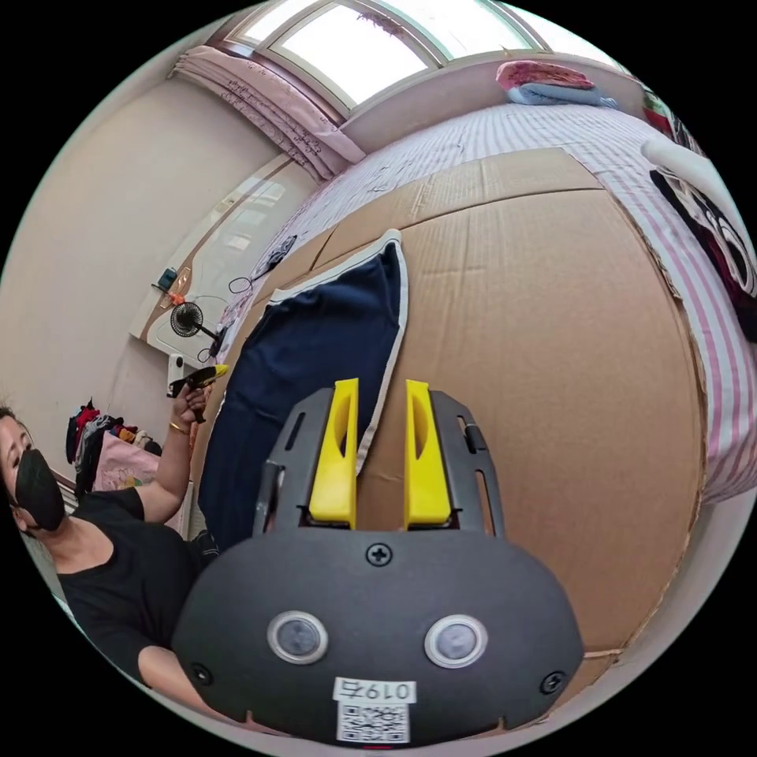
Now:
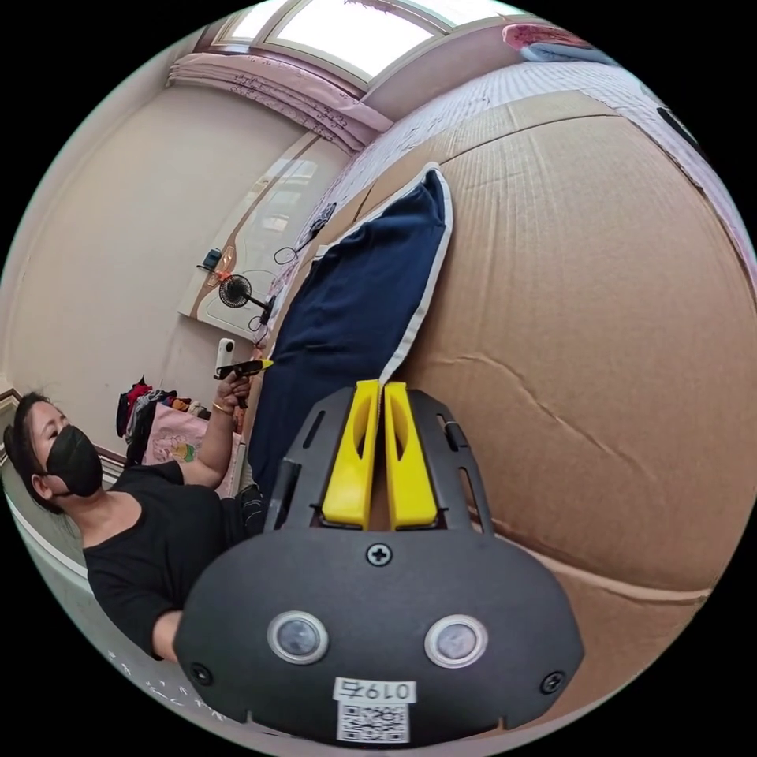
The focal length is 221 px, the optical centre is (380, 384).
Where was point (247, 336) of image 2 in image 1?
[196, 365]
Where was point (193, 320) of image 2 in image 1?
[143, 343]
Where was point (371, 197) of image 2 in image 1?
[330, 246]
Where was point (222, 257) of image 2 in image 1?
[177, 278]
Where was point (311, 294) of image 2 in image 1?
[262, 344]
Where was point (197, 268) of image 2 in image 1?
[151, 287]
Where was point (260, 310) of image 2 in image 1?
[210, 340]
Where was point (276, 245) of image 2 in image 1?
[233, 270]
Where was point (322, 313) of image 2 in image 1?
[273, 376]
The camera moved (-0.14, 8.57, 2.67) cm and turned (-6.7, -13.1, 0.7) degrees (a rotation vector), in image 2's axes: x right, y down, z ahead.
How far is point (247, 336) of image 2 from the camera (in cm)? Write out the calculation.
Same point in image 1: (196, 365)
Lens distortion: too large to triangulate
Depth ≈ 156.6 cm
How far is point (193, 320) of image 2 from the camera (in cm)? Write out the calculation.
Same point in image 1: (143, 343)
Lens distortion: too large to triangulate
Depth ≈ 144.7 cm
